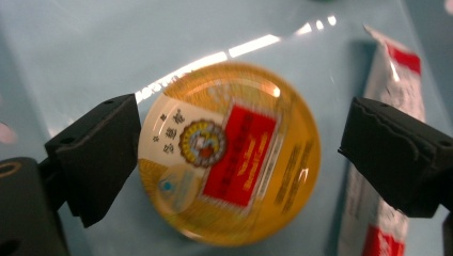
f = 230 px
Question: the round tin how wide
Measure in cm. A rough figure will do. Tell me briefly.
Answer: 6 cm or so.

Question: Can you tell how far the tube is from the camera, in cm? A rough figure will do. Tell me briefly.
Answer: Around 10 cm.

Question: Measure the straight-line distance from the round tin at (230, 155) to the tube at (365, 203). Measure in cm. A rough figure will do. Tell me briefly.
Answer: Somewhere around 7 cm.

